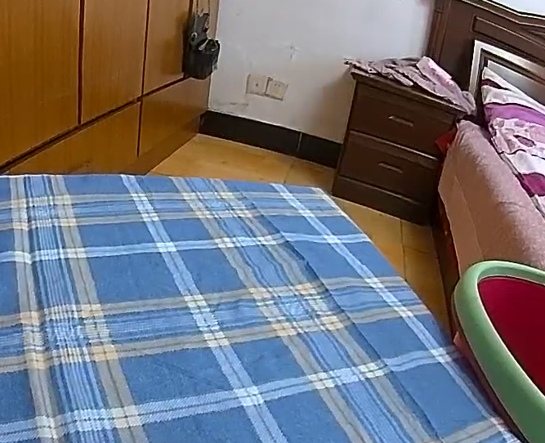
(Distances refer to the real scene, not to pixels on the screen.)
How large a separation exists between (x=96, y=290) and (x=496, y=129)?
1.76 m

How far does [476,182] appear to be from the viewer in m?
1.43

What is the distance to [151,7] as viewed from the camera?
1.45m

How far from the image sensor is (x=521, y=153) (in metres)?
1.51

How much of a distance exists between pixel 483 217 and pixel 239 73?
136.1 centimetres

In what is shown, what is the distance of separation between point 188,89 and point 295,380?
6.153 ft

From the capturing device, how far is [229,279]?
0.35m

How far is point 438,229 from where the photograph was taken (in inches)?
72.86

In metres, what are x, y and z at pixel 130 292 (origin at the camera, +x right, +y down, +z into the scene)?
(-0.091, 0.045, 0.310)

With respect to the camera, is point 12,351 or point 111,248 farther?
point 111,248

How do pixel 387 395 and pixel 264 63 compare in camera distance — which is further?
pixel 264 63

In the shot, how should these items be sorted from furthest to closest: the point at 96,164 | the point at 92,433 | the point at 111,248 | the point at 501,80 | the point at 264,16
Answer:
the point at 264,16, the point at 501,80, the point at 96,164, the point at 111,248, the point at 92,433

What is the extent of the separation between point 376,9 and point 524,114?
0.74 metres

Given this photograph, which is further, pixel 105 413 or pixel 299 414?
pixel 299 414

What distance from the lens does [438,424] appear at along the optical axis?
0.888 ft

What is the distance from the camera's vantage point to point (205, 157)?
213.6 centimetres

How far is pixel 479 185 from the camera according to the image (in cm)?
140.5

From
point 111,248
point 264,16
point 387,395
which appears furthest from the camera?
point 264,16

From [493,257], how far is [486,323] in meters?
0.92

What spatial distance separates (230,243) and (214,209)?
0.06 metres

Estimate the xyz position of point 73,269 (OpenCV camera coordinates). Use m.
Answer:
(-0.132, 0.030, 0.318)

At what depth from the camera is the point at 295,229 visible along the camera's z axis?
0.44 m

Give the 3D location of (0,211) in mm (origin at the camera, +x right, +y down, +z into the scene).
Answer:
(-217, -16, 367)
